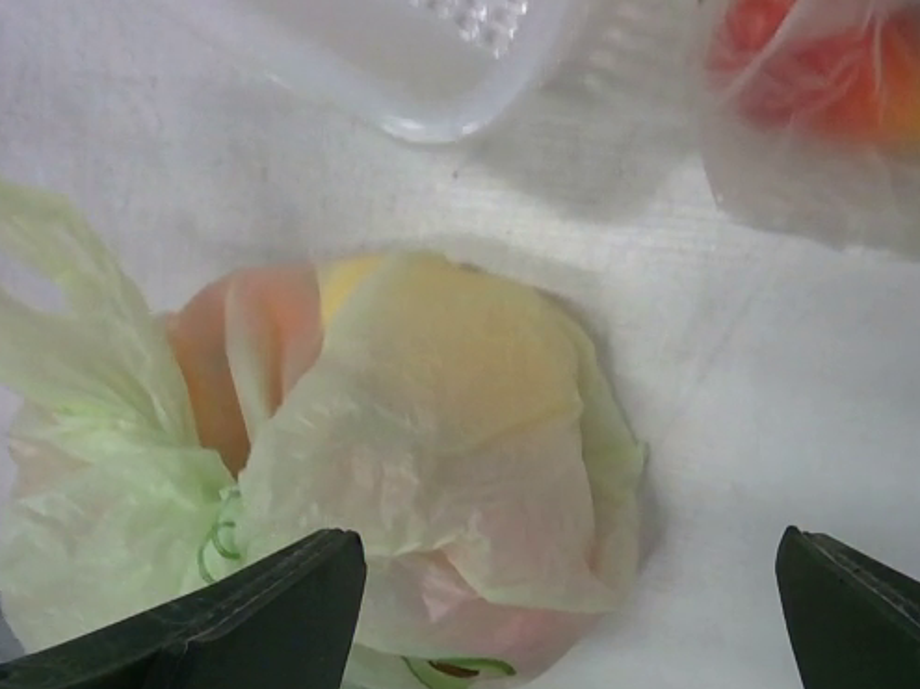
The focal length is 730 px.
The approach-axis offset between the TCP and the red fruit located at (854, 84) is 6.0 inches.
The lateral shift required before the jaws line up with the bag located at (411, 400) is 2.0 inches left.
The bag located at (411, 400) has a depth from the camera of 9.8 inches.
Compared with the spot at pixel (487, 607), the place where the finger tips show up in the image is higher.
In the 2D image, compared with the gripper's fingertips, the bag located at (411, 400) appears higher.
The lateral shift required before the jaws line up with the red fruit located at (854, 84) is 3.6 inches right.
